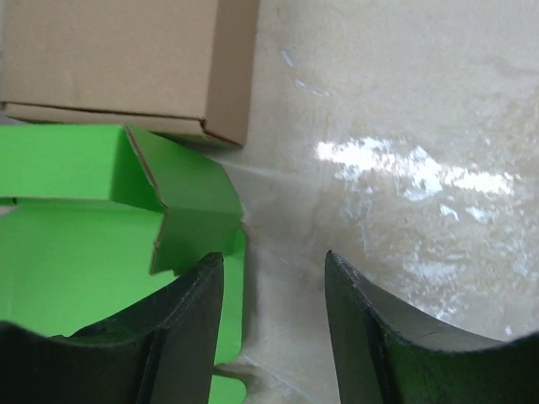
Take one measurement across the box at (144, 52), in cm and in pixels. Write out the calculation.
True size: about 10.2 cm
Edge pixels: (3, 40), (252, 62)
Apparent size = sqrt((252 - 3)^2 + (62 - 40)^2) = 250 px
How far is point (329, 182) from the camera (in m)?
0.179
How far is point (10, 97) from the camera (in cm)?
15.2
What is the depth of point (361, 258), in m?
0.178
